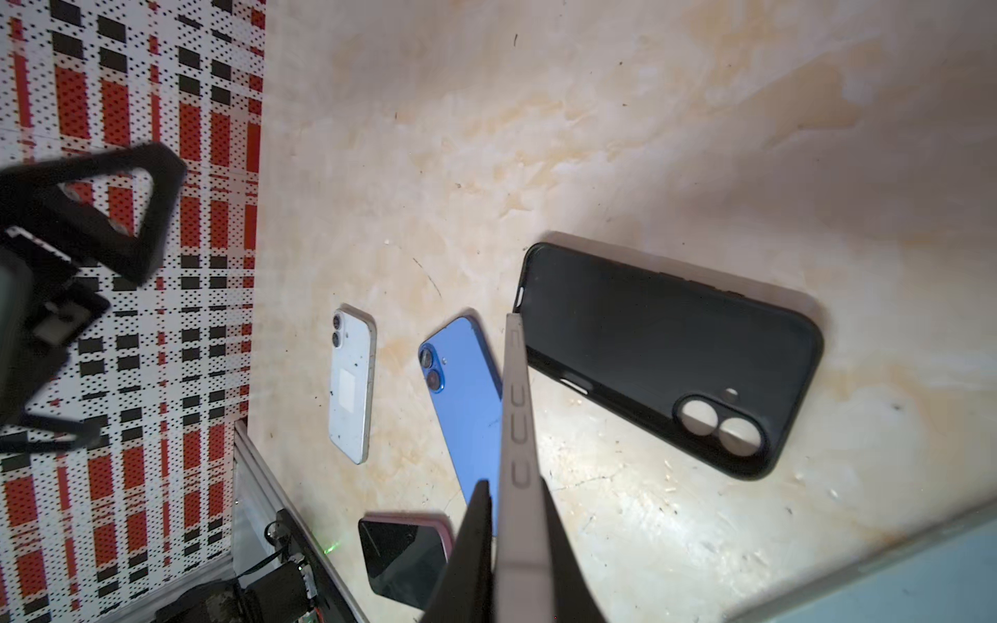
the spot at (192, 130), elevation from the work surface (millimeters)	58
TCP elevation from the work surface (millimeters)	123
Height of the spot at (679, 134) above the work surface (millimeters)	0
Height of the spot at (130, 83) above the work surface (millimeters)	116
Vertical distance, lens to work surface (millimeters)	194
